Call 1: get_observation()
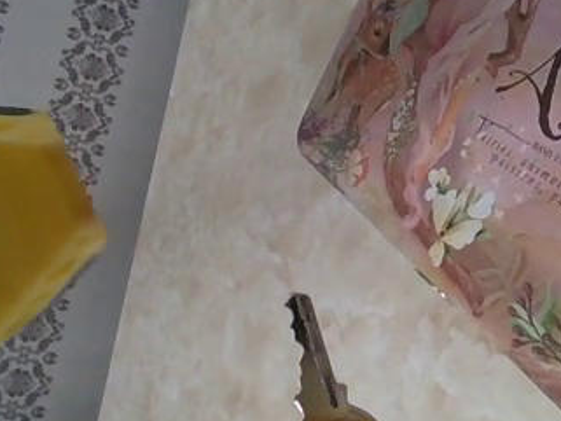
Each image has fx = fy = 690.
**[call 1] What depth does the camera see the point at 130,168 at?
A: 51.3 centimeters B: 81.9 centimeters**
B

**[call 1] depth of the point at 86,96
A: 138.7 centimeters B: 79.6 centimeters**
B

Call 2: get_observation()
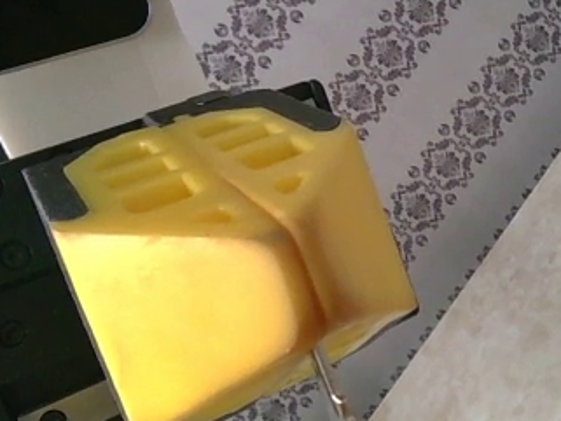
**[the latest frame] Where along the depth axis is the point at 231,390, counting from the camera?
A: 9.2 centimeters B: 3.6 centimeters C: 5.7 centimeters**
A

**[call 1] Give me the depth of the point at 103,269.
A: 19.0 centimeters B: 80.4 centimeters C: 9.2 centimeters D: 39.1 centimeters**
B

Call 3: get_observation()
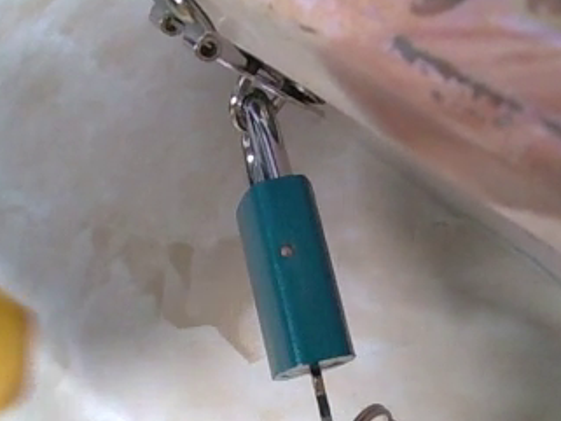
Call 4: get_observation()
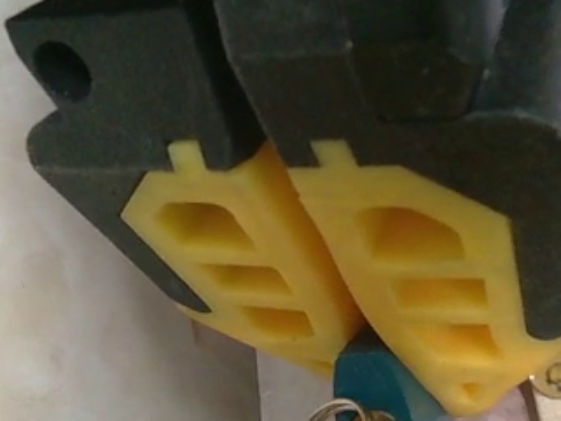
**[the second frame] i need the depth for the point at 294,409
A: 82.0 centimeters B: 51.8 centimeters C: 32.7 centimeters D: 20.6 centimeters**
A

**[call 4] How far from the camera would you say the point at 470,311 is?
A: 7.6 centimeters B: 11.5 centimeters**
A

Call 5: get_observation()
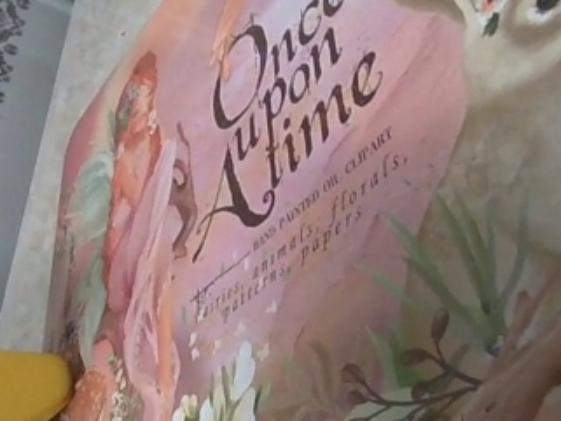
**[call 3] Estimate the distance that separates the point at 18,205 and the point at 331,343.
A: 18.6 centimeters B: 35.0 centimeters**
A

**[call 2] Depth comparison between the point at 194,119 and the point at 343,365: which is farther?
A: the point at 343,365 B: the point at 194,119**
A

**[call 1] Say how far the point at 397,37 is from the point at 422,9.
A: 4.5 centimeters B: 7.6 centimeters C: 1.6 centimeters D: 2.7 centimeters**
C

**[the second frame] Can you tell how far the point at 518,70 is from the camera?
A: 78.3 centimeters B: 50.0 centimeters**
A

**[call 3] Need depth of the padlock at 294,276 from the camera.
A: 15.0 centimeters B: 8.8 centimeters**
B

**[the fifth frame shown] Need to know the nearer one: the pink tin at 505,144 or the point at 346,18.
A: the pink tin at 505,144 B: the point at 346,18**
A

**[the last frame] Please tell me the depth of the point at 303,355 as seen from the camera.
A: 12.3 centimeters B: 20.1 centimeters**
A

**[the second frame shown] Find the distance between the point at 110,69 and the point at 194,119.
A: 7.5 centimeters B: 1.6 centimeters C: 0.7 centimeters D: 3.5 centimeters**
D

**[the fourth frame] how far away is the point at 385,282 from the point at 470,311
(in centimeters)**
1.1 centimeters.

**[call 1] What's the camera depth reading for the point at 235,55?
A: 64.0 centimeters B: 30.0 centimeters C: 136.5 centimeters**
A

